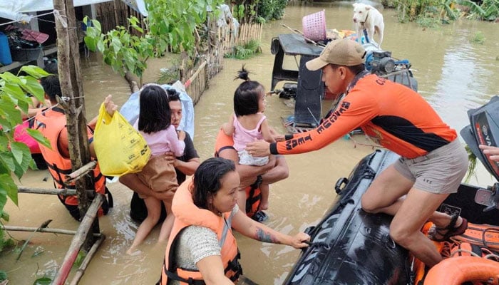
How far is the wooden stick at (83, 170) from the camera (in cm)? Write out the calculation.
Opposite edges: (65, 181), (97, 163)
True size ≈ 28.2 cm
Apparent size = √((97 - 65)² + (181 - 163)²) = 37 px
Focal length ≈ 390 px
Depth = focal length × true size / apparent size = 390 × 28.2 / 37 = 297.2 cm
